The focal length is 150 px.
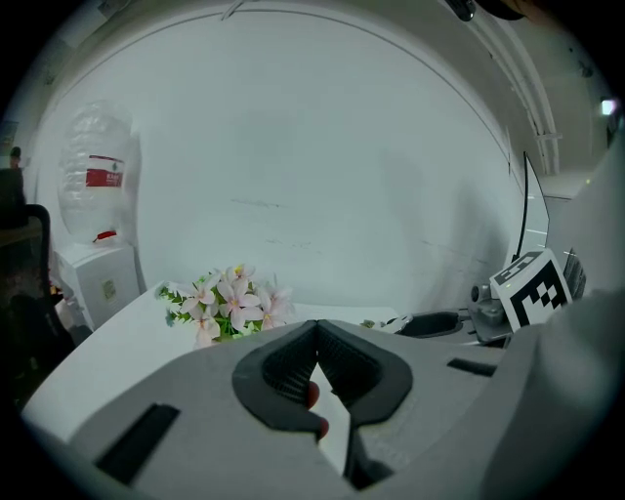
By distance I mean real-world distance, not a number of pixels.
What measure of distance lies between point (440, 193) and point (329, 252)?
60.5 cm

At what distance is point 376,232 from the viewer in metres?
0.532

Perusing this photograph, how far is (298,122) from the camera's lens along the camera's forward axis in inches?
15.62

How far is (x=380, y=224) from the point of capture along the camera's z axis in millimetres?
526

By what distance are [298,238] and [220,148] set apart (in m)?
0.400

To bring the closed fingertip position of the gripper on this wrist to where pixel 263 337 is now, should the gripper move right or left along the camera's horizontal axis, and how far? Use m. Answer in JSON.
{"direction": "left", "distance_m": 0.038}

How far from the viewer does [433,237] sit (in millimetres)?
589

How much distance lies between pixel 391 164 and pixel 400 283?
510 mm

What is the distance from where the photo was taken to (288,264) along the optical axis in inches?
19.74

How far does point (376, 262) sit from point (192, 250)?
2.250ft

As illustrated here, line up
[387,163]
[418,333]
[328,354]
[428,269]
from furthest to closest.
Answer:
1. [428,269]
2. [387,163]
3. [418,333]
4. [328,354]

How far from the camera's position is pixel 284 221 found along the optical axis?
0.468m

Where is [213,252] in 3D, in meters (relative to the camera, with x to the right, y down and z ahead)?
(-0.343, 0.010, 0.447)

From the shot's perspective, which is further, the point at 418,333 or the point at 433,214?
the point at 433,214

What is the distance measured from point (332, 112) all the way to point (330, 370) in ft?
2.118

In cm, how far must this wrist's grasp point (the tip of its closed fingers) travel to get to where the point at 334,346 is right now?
3.2

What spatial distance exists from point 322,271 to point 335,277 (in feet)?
0.185

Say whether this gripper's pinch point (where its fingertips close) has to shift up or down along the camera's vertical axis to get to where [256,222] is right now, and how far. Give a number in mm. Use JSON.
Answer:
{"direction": "up", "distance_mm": 142}

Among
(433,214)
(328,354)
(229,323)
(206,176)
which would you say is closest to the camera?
(328,354)

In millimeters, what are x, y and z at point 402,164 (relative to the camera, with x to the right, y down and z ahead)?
(350, -336, 484)

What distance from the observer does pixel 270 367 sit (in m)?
0.054

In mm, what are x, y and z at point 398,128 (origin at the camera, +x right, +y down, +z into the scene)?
(341, -488, 444)

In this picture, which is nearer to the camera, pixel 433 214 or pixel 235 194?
pixel 235 194

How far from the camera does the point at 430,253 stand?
1.991 ft

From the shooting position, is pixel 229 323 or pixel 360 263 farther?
pixel 360 263

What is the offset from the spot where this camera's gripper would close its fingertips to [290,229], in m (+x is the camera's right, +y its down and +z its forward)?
(-0.085, -0.121, 0.367)

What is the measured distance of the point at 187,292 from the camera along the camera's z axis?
6.83 inches
